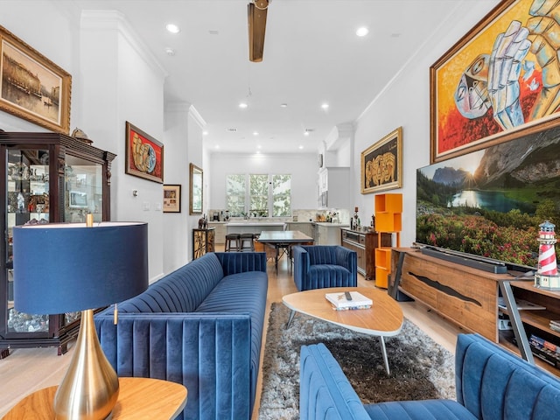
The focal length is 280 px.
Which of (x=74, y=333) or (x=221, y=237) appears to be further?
(x=221, y=237)

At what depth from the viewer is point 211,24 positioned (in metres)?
3.33

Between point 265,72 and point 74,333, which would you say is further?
point 265,72

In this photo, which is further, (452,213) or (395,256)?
(395,256)

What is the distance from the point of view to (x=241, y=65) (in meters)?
4.23

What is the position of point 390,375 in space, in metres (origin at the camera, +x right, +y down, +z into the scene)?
(0.80, 1.20, 2.00)

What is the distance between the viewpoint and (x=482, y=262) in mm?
2510

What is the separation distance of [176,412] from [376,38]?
13.9 feet

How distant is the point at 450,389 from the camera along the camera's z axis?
185 cm

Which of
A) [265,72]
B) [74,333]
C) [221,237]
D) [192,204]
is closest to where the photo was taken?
[74,333]

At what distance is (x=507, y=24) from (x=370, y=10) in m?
1.32

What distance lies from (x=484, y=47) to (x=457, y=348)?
9.53ft

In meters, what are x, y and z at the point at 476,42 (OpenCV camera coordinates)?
(1.99, -1.70, 2.82)

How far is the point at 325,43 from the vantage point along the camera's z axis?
368 centimetres

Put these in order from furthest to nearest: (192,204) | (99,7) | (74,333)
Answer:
(192,204)
(99,7)
(74,333)

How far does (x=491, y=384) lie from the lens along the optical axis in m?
1.06

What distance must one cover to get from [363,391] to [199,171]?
5.83 metres

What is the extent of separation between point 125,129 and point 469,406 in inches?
157

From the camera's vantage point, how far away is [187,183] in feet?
19.0

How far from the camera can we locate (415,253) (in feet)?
11.1

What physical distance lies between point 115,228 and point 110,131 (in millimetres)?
3065

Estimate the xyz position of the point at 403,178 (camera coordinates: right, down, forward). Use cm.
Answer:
(196, -49, 439)

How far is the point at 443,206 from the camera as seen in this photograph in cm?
314
